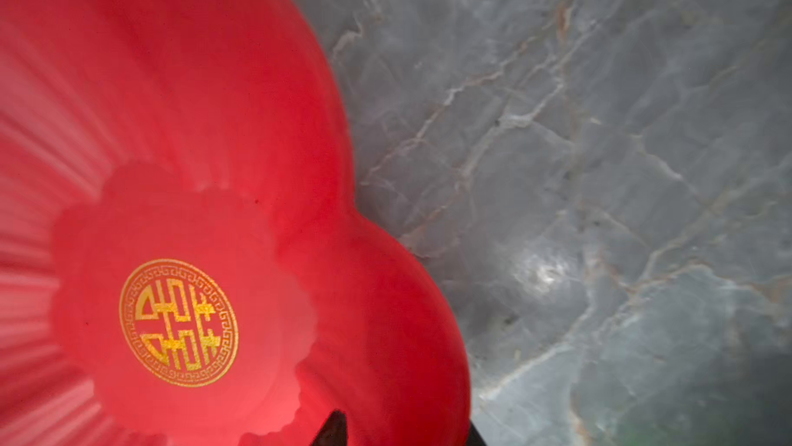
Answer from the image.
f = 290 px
The left/right displacement of the red dish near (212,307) relative to the tool tip is 84 mm to the left.
Depth-wise, along the approach, the red dish lies in front of the fingers by 49 mm.
On the wrist cam picture, the red dish is away from where the fingers aim, vertically, by 8 mm up.
